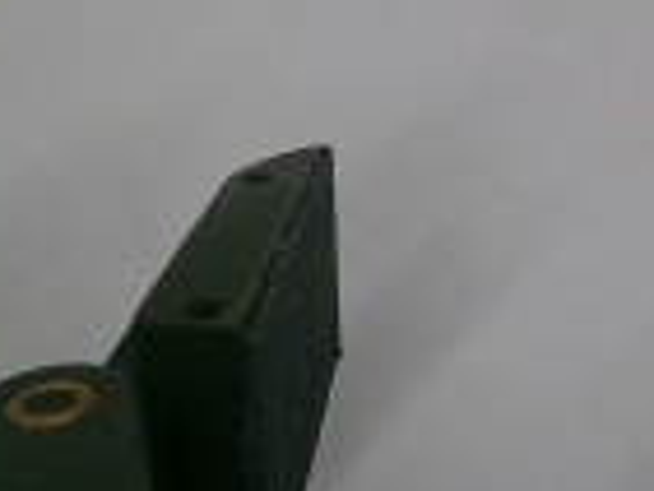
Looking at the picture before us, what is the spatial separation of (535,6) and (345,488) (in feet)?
0.28

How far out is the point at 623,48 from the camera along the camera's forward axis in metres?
0.16

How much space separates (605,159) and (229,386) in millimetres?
99

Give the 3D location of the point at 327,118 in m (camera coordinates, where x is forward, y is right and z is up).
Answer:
(0.149, 0.000, 0.019)

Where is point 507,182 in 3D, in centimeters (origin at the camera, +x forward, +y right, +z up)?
(15.1, 2.8, 1.0)

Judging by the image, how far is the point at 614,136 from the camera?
0.16 metres

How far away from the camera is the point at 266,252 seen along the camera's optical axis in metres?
0.09

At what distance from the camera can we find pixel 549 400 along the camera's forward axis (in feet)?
0.46

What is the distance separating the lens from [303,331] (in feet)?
0.30

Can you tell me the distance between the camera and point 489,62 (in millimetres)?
158

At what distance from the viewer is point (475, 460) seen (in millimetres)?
135

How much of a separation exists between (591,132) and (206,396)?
10.1 centimetres

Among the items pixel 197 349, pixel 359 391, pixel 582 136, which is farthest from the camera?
pixel 582 136

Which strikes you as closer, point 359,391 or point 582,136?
point 359,391

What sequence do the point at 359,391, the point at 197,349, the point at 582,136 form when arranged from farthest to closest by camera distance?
the point at 582,136 → the point at 359,391 → the point at 197,349

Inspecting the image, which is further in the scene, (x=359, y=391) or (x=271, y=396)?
(x=359, y=391)

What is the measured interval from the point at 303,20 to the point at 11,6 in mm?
41

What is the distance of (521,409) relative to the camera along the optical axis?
0.14m

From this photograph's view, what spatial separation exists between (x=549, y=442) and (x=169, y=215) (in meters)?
0.06

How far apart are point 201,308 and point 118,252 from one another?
6.2 centimetres

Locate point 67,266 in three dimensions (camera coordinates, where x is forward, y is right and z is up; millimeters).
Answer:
(135, -33, -3)

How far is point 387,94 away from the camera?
152 millimetres
